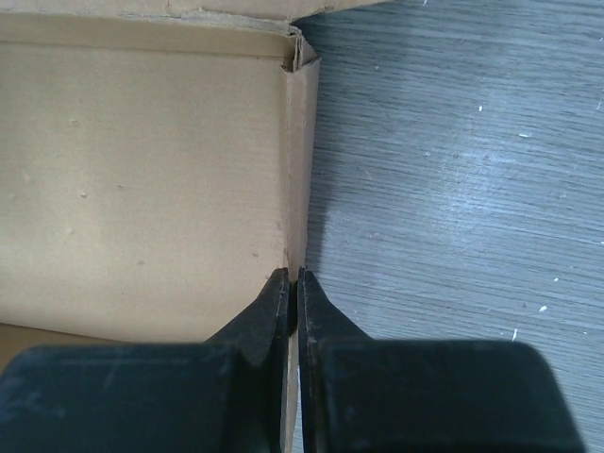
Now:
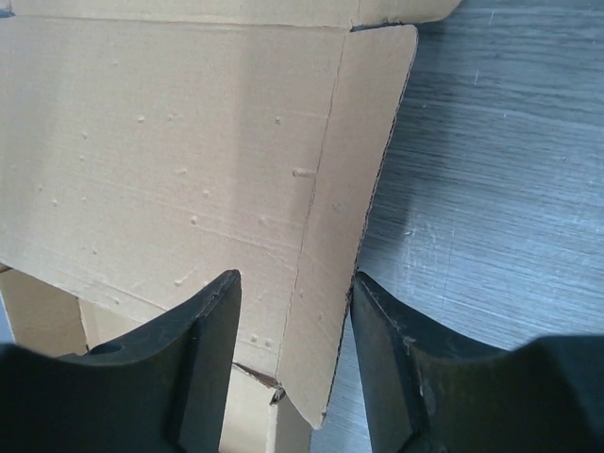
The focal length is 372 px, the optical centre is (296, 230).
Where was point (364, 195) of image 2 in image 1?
moved
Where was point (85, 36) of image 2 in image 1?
out of view
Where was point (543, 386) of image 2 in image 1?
on the gripper
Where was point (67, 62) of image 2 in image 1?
out of view
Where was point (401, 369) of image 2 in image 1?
on the gripper
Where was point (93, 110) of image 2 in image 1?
out of view
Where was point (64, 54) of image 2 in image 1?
out of view
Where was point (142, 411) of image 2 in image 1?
on the gripper
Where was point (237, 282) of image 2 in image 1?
on the gripper
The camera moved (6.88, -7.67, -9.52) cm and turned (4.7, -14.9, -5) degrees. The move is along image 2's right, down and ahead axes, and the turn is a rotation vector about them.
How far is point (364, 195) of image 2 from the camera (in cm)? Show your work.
Same point in image 1: it moved, so can't triangulate
Depth ≈ 14.3 cm
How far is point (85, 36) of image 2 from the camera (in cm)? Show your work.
Same point in image 1: out of view, so can't triangulate
Depth ≈ 21.7 cm
